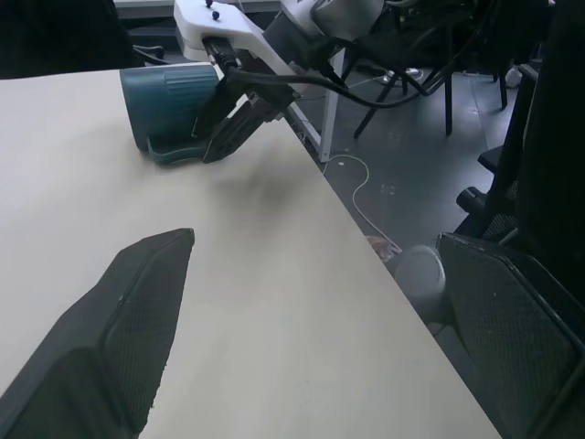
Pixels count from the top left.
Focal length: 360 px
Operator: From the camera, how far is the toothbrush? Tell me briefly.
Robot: This image doesn't seem to have a toothbrush in it.
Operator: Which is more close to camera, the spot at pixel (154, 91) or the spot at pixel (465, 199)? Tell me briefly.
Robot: The spot at pixel (154, 91) is in front.
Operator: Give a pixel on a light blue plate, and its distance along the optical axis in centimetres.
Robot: I'd need a view that shows the light blue plate, and this one doesn't.
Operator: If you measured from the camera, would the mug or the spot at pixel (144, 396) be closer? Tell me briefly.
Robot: Looks like the spot at pixel (144, 396).
